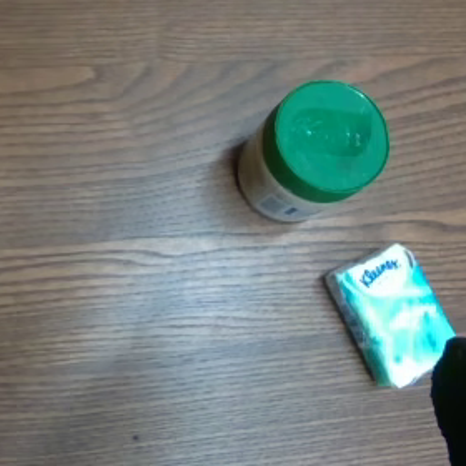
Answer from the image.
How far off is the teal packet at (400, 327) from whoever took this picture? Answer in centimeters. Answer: 32.3
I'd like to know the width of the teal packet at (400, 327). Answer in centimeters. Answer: 5.5
